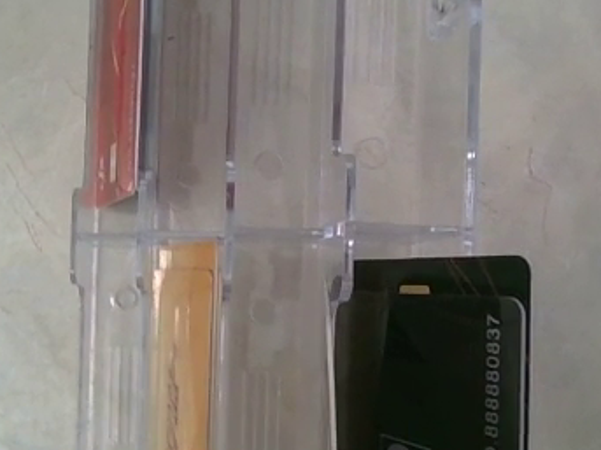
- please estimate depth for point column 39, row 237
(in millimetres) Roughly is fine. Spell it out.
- two hundred twenty-three millimetres
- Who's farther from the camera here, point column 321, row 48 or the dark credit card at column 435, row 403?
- point column 321, row 48
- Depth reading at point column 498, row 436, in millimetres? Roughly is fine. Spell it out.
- one hundred one millimetres
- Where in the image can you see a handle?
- not visible
